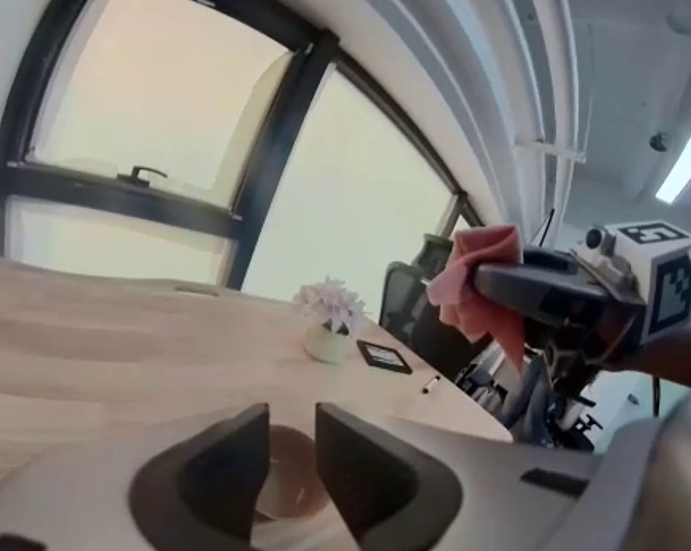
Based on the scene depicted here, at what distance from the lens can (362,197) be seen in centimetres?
129.5

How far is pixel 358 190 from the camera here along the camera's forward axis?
1.263 metres

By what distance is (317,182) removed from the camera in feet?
3.522

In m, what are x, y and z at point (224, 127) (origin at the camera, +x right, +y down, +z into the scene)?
(-0.417, -0.556, 0.726)

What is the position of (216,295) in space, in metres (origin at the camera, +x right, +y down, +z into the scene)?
(-0.349, 0.052, 0.585)

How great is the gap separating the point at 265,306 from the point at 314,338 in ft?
0.722

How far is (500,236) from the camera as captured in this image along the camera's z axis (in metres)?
0.174

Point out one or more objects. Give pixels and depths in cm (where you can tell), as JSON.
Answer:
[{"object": "bowl", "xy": [289, 475]}, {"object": "cloth", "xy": [460, 306], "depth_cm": 19.1}]

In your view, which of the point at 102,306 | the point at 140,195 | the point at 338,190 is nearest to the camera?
the point at 102,306

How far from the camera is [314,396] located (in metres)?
0.401

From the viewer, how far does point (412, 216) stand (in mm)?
1697

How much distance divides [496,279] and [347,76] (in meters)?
1.203

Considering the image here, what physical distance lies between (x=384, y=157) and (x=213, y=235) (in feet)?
3.330

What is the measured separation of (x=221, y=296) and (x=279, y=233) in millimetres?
513

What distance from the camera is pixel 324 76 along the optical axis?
83.3 cm

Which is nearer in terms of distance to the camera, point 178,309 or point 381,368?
point 178,309

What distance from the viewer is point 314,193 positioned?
108.3 centimetres

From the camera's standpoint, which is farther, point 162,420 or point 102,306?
point 102,306
